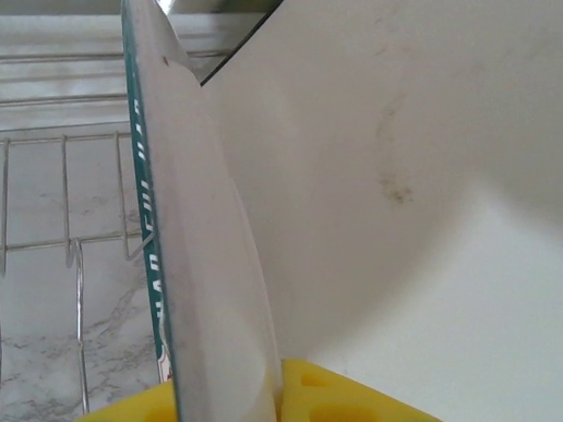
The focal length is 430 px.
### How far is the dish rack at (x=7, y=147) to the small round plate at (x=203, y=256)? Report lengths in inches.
It's about 9.4 in.

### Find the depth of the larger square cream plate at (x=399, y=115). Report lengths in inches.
5.2 in from the camera.

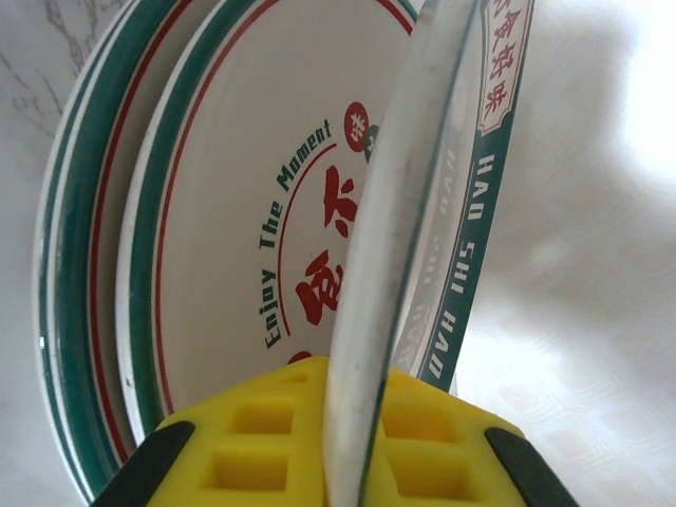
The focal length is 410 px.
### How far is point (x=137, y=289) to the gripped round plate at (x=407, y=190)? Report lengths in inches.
It's about 2.0 in.

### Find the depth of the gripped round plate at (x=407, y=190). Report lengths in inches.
2.1 in from the camera.

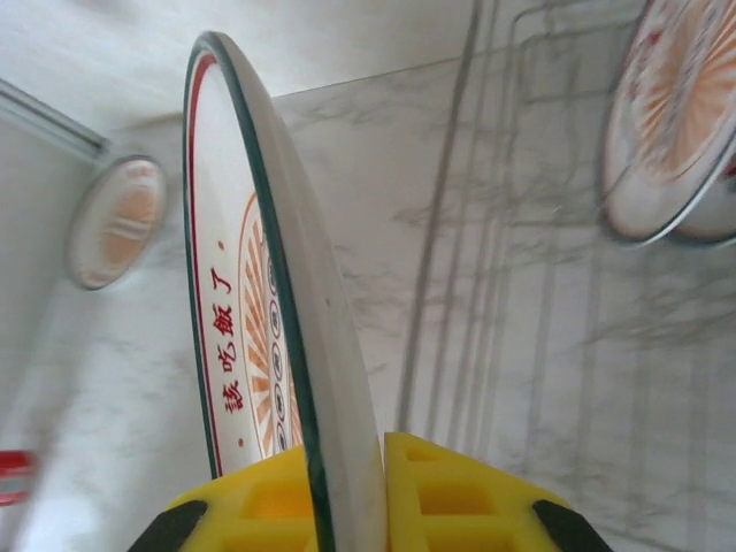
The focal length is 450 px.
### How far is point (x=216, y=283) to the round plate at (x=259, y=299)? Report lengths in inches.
It's about 1.0 in.

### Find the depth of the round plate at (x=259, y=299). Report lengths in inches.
7.2 in from the camera.

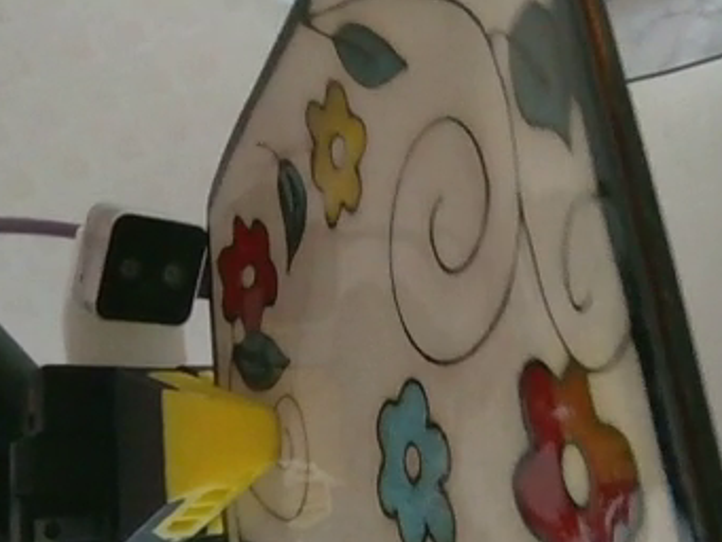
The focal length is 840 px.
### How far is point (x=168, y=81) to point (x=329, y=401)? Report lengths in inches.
It's about 24.3 in.

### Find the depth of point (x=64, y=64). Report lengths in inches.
28.7 in from the camera.

